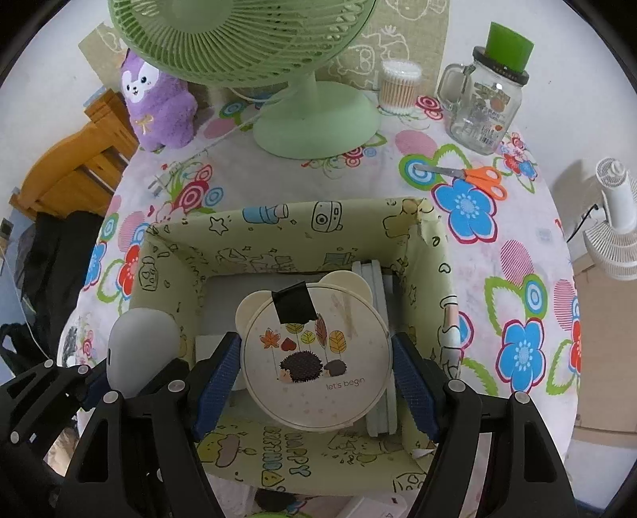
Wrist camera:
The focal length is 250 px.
**What is the direct line distance between pixel 174,324 and pixel 186,418? I need it in inches. Tell me briefly.**
Best guess: 2.5 in.

**Tell me how far into the scene pixel 216,389 sits, measured from the camera. I need it in inches. Tell me briefly.**
It's 3.2 in away.

**At what distance from the camera does pixel 174,324 appear? I need it in inches. Tell me briefly.**
About 4.4 in from the camera.

